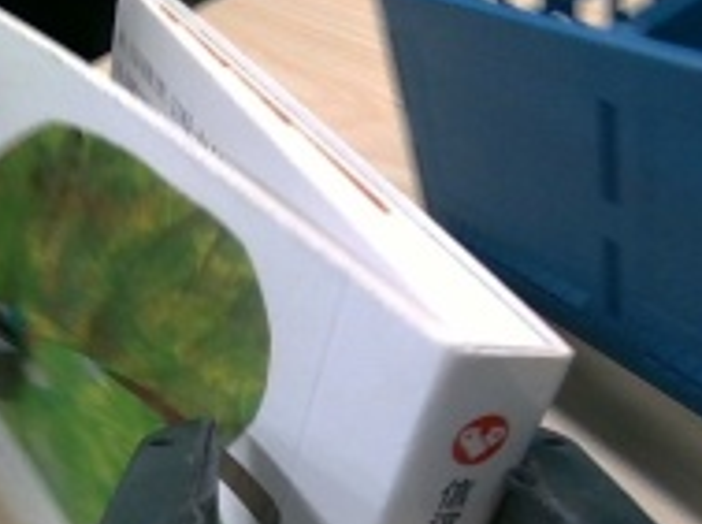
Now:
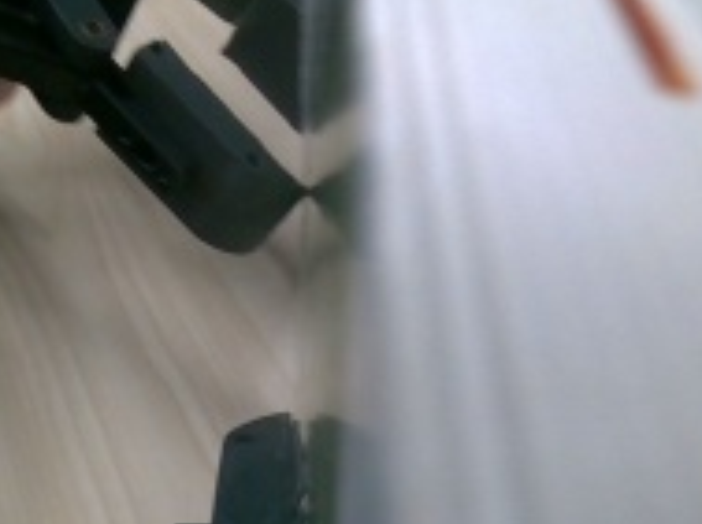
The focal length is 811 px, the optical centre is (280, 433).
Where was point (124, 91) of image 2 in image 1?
moved
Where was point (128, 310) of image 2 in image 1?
hidden
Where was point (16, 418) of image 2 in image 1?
out of view
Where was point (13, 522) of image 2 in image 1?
out of view
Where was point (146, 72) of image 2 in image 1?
moved
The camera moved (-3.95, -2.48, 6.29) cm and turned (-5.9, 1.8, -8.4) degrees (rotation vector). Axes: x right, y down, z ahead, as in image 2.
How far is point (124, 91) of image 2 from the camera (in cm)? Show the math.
Same point in image 1: it moved, so can't triangulate
Estimated depth ≈ 14.9 cm
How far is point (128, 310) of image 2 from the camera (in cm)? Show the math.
Same point in image 1: hidden, so can't triangulate
Estimated depth ≈ 22.0 cm
